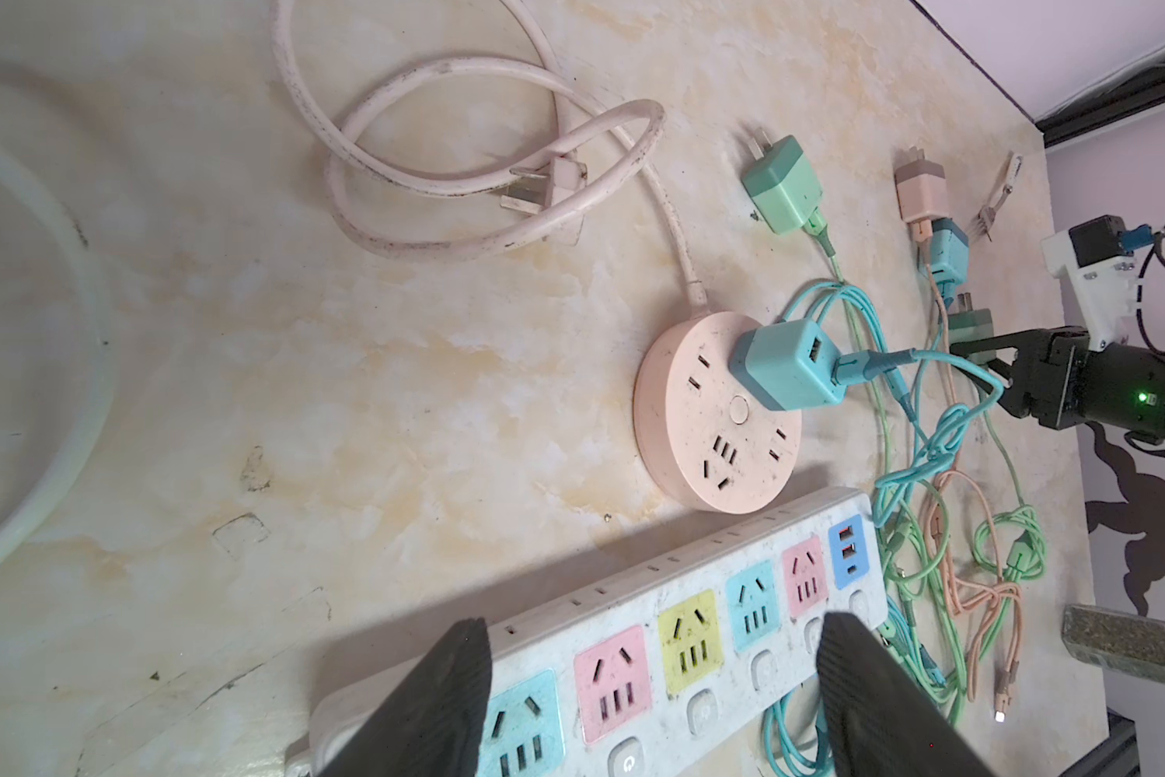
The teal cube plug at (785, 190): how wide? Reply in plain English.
About 46 mm.
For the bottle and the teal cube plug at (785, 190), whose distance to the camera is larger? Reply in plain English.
The bottle.
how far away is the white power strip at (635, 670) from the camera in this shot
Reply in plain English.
It's about 222 mm away.
